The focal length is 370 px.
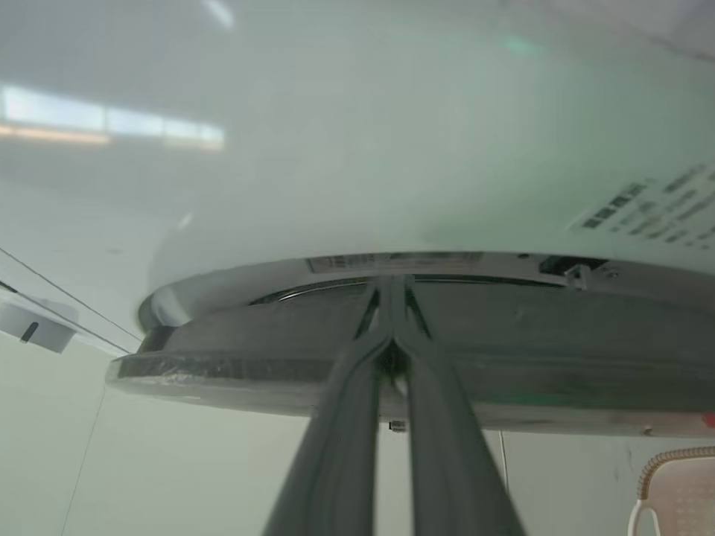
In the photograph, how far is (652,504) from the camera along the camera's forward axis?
0.448 m

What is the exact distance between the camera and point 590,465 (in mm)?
729

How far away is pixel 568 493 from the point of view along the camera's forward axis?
784mm

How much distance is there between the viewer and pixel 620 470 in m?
0.649
